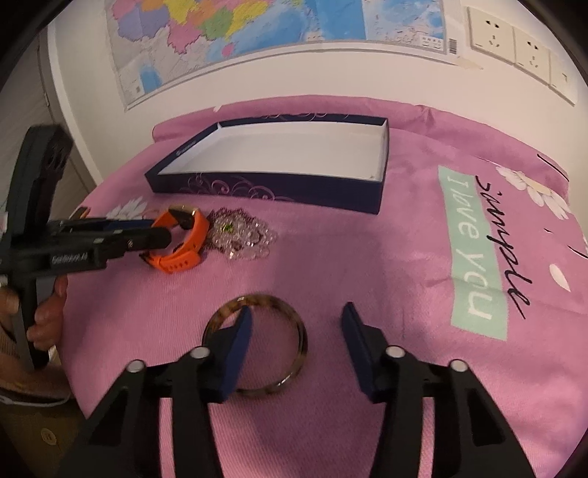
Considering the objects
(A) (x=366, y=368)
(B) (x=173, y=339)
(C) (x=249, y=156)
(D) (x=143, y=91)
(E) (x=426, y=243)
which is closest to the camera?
(A) (x=366, y=368)

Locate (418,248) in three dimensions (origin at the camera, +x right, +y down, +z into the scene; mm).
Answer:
(91, -4, 149)

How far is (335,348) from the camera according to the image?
115mm

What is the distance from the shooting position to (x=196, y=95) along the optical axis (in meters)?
0.420

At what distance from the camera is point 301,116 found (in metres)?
0.302

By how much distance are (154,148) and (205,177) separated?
40.6cm

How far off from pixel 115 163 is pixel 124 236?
1.110 m

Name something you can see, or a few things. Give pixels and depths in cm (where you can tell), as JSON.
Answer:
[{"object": "brown mottled bangle", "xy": [286, 330]}, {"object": "map", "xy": [257, 37]}, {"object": "pink flowered cloth", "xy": [404, 257], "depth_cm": 14.6}]

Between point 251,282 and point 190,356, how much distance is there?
0.274ft

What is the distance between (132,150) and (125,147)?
58 mm

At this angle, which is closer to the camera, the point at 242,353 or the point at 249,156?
the point at 242,353

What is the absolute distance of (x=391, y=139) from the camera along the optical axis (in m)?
0.268

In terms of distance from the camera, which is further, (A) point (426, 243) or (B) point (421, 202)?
(B) point (421, 202)

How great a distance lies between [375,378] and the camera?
66mm

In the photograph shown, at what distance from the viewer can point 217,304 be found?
0.144 metres

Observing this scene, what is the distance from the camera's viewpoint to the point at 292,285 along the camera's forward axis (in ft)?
0.478

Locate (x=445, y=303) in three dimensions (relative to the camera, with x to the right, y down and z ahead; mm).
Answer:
(95, 31, 117)

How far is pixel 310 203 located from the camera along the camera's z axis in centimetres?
19.5
